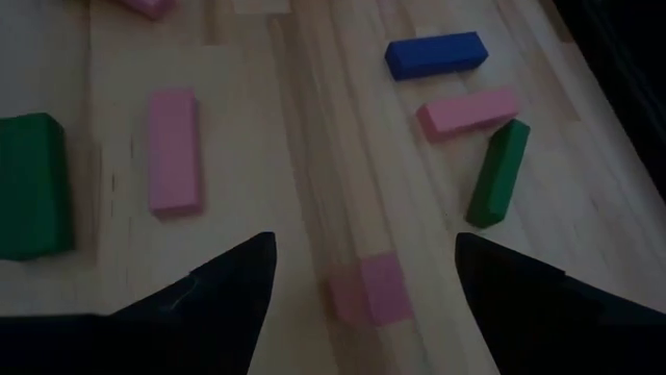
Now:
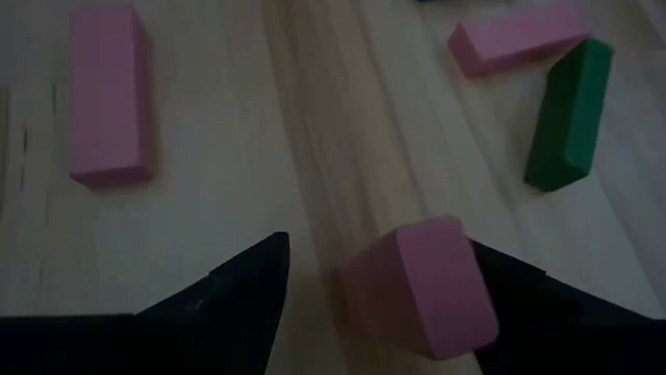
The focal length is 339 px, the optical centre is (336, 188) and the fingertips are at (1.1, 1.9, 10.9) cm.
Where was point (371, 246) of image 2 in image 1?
[353, 265]
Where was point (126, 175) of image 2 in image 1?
[184, 209]
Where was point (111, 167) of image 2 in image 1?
[177, 204]
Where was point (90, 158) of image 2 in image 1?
[161, 197]
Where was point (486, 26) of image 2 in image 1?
[443, 106]
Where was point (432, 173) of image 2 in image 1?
[399, 214]
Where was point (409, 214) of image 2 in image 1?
[382, 243]
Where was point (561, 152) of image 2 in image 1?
[486, 203]
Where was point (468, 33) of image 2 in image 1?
[430, 113]
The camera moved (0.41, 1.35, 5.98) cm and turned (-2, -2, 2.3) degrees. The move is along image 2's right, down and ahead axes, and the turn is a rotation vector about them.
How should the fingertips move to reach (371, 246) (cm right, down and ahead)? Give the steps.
Match in image 1: (353, 265)
Lens distortion: small
With the camera's turn undone = (353, 265) rotated by (2, 2, -2.3) degrees = (368, 252)
Parallax in y = 252 - 246 = 6 px, too small to triangulate
Depth ≈ 8.6 cm
Right of the camera = (x - centre x) × depth / focal length = (371 - 336) × 8.6 / 339 = 0.9 cm
Down from the camera = (y - centre y) × depth / focal length = (246 - 188) × 8.6 / 339 = 1.5 cm
Offset = (right, down, depth) - fingertips = (0.9, 1.5, 8.6) - (1.1, 1.9, 10.9) = (-0.2, -0.4, -2.3) cm
Between the fingers? maybe
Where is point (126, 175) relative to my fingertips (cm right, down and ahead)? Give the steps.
Match in image 1: (184, 209)
Lens distortion: small
With the camera's turn undone = (184, 209) rotated by (2, 2, -2.3) degrees = (199, 203)
Parallax in x = 199 - 126 = 73 px
Pixels from centre = 199 - 336 = -137 px
Depth = (focal length × move right - pixels from centre × move ahead) / parallax = (339 × 0.41 - (-137) × 5.98) / 73 = (138.99 - (-819.26)) / 73 = 958.25 / 73 = 13.1 cm
Right of the camera = (x - centre x) × depth / focal length = (126 - 336) × 13.1 / 339 = -8.1 cm
Down from the camera = (y - centre y) × depth / focal length = (175 - 188) × 13.1 / 339 = -0.5 cm
Offset = (right, down, depth) - fingertips = (-8.1, -0.5, 13.1) - (1.1, 1.9, 10.9) = (-9.2, -2.4, 2.2) cm
Between the fingers? no
